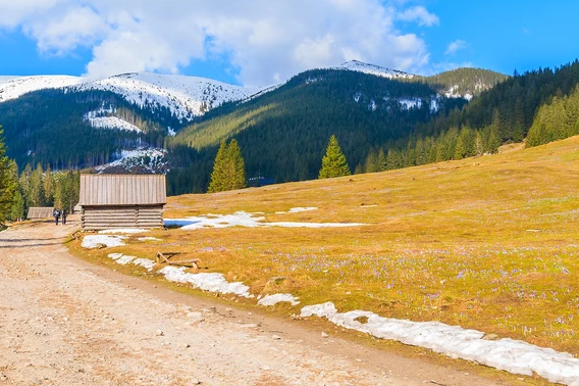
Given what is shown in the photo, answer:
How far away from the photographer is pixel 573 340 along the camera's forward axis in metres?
11.3

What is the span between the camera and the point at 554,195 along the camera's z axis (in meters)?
65.3

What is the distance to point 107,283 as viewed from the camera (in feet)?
71.8

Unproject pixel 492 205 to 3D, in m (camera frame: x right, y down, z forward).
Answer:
(25.16, 1.70, 60.18)

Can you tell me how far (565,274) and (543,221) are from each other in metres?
27.2

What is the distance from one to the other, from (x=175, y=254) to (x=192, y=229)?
82.4 ft

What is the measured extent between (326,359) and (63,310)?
32.3 ft

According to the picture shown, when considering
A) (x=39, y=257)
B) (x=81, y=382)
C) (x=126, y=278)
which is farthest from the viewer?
(x=39, y=257)

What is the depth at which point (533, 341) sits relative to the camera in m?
11.4

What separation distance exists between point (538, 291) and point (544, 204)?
4164 centimetres

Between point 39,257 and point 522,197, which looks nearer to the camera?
point 39,257

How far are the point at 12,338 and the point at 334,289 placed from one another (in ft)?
34.6

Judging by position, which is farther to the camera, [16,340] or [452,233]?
[452,233]

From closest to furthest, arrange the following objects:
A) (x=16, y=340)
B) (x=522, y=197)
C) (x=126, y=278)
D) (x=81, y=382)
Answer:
(x=81, y=382)
(x=16, y=340)
(x=126, y=278)
(x=522, y=197)

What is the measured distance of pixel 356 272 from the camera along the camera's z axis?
818 inches

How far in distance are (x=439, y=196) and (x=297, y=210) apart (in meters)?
22.7

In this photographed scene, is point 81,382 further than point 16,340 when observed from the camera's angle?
No

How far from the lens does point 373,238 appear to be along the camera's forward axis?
39.0 meters

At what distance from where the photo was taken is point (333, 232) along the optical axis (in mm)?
45201

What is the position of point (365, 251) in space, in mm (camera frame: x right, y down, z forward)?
(4450, 3533, 28289)

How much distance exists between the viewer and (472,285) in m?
17.4

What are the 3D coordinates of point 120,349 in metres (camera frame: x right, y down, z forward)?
(-4.16, 3.87, 11.38)

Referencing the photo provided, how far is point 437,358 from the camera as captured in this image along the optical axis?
1103 centimetres
